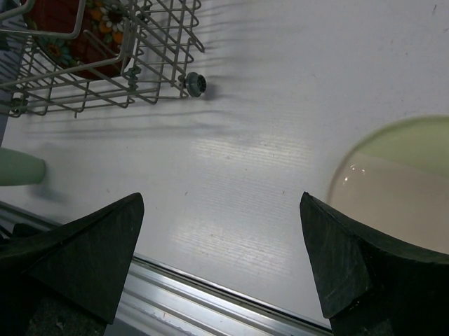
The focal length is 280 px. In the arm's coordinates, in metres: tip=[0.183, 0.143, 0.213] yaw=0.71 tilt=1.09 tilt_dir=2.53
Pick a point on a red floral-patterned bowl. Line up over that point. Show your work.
Red floral-patterned bowl: pixel (50, 15)
Where the gripper would land: (302, 206)
Error right in the picture ≈ -0.286 m
Error up in the picture ≈ 0.250 m
Picture right, in the arm's axes = (cos(yaw), sin(yaw)) = (cos(0.71), sin(0.71)) = (0.758, 0.652)
Picture up, in the arm's axes = (-sin(yaw), cos(yaw)) = (-0.652, 0.758)
Move = error right × picture right + error up × picture up = -0.286 × (0.758, 0.652) + 0.250 × (-0.652, 0.758) = (-0.380, 0.003) m
Target = tip + move = (0.183, 0.143) + (-0.380, 0.003) = (-0.197, 0.146) m
Distance to move = √((-0.380)² + 0.003²) = 0.380 m
Lined up before moving (within 0.02 m)? 0.380 ≥ 0.02, so no
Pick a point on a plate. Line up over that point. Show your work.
Plate: pixel (390, 183)
Where the gripper would land: (302, 206)
Error right in the picture ≈ 0.095 m
Error up in the picture ≈ 0.023 m
Picture right, in the arm's axes = (cos(yaw), sin(yaw)) = (cos(0.71), sin(0.71)) = (0.758, 0.652)
Picture up, in the arm's axes = (-sin(yaw), cos(yaw)) = (-0.652, 0.758)
Move = error right × picture right + error up × picture up = 0.095 × (0.758, 0.652) + 0.023 × (-0.652, 0.758) = (0.057, 0.079) m
Target = tip + move = (0.183, 0.143) + (0.057, 0.079) = (0.240, 0.222) m
Distance to move = √(0.057² + 0.079²) = 0.097 m
Lined up before moving (within 0.02 m)? 0.097 ≥ 0.02, so no
